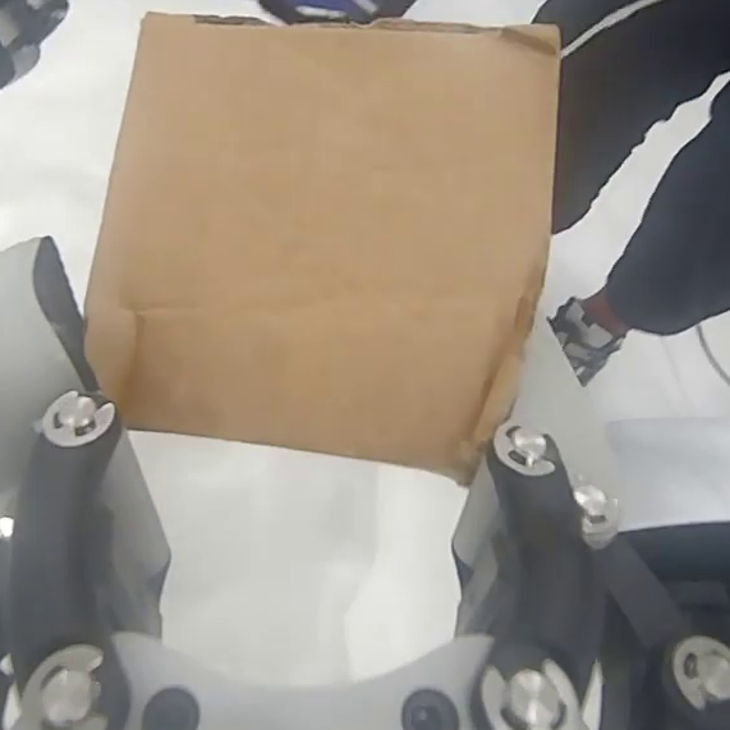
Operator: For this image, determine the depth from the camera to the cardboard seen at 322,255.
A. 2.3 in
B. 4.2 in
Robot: B
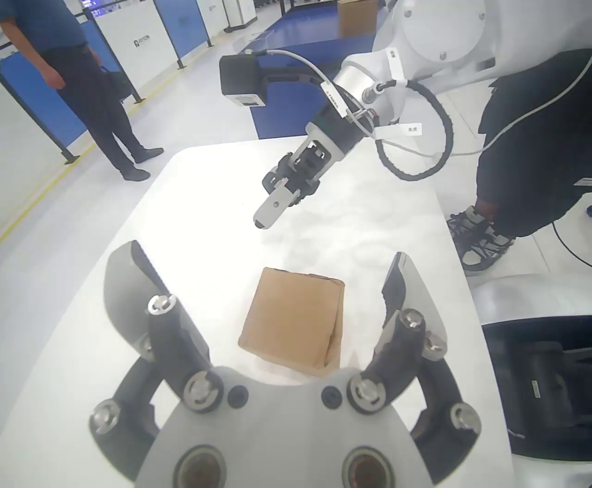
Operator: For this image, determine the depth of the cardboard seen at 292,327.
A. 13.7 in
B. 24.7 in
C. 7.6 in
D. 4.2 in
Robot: C
